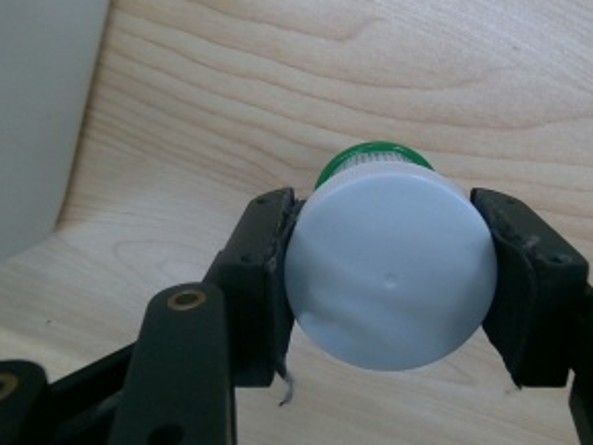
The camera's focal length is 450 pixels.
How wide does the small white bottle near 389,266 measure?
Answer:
about 42 millimetres
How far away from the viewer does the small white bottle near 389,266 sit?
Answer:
about 86 millimetres
